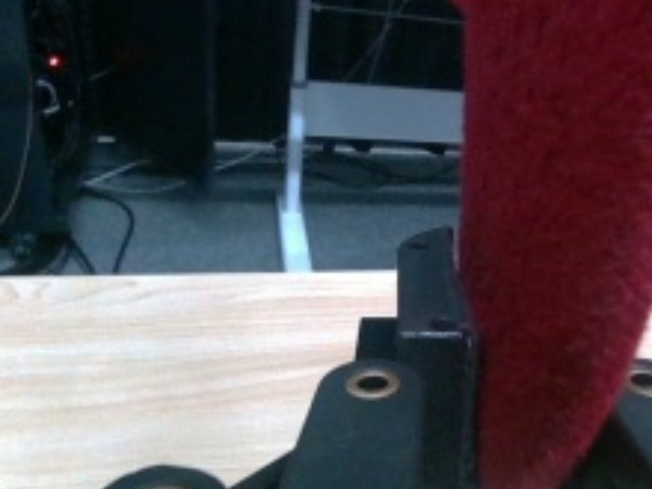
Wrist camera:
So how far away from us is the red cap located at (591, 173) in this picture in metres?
Approximately 0.06 m.

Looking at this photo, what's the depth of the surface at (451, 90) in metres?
Approximately 1.77 m.

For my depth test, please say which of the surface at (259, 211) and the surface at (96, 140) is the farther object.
The surface at (96, 140).

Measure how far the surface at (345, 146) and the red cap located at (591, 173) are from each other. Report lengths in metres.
Approximately 2.13 m.

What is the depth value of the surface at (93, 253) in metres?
Approximately 1.55 m.

